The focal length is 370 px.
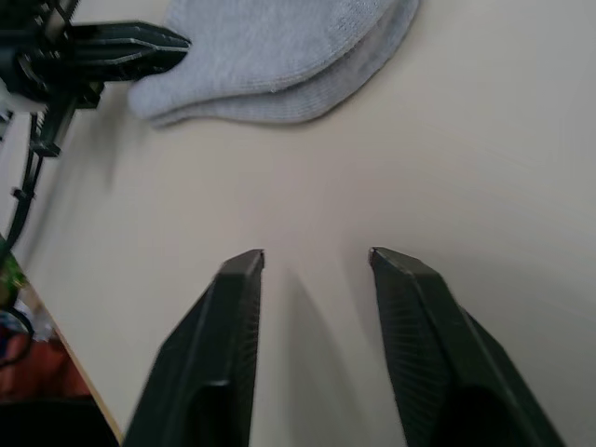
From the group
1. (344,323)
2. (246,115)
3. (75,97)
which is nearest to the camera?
(344,323)

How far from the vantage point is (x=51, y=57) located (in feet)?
0.630

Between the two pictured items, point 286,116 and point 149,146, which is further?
point 149,146

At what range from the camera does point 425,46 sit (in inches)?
4.49

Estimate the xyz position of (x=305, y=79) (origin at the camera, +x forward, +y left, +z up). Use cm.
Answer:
(12.9, -0.3, 5.0)

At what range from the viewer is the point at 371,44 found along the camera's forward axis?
11.9cm

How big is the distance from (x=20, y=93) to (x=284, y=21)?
0.155 metres

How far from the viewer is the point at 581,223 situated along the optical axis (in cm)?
8.3

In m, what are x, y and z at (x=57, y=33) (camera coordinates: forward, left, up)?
(0.192, 0.129, 0.099)

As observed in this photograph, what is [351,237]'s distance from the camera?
0.116 metres

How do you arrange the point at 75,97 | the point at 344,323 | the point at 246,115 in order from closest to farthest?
the point at 344,323
the point at 246,115
the point at 75,97

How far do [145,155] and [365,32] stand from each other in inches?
6.54

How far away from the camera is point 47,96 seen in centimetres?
20.6

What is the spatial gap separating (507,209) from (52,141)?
8.83 inches

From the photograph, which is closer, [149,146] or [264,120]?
[264,120]

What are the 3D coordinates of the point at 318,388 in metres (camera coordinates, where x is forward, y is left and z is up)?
(0.110, -0.006, -0.051)

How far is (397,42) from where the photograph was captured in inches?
4.63

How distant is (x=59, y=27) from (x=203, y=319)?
20.8cm

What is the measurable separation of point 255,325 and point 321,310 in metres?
0.040

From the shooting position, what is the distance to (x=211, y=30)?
0.608 feet

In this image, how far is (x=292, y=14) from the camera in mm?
140

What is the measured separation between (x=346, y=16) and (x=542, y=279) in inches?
3.72

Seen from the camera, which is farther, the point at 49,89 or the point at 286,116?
the point at 49,89
